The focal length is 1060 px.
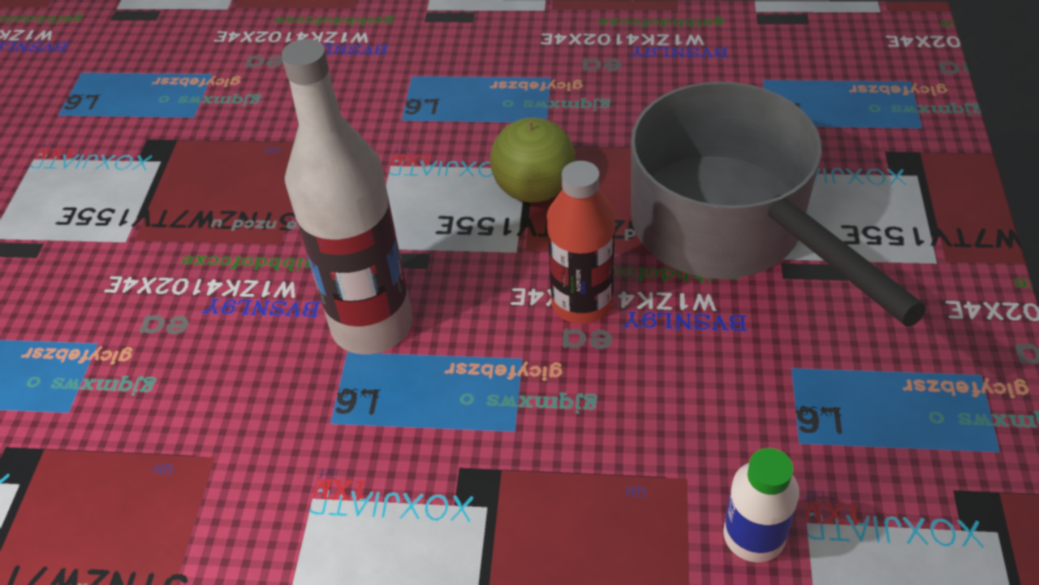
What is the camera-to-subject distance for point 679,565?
0.804 meters

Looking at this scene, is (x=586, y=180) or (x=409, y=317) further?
(x=409, y=317)

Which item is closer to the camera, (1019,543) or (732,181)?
(1019,543)

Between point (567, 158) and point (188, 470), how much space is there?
0.445 metres

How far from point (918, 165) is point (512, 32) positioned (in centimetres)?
48.0

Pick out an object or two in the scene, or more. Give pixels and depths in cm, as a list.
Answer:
- bottle (761, 506): 74.8 cm

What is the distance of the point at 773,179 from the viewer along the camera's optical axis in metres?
1.059

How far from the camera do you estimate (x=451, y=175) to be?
1093 millimetres

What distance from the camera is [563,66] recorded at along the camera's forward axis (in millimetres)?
1200

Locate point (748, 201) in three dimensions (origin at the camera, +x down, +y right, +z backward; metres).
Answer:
(-0.089, 0.224, -1.041)

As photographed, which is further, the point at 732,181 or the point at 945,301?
the point at 732,181

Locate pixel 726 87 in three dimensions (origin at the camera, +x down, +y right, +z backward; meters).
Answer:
(-0.196, 0.199, -1.020)

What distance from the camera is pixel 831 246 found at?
86.0 cm

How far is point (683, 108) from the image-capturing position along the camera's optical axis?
1.034 m

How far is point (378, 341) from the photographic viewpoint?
3.081 feet

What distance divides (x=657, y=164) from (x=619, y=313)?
18.5cm

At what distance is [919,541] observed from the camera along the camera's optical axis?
2.645 feet

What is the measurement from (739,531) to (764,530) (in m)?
0.022
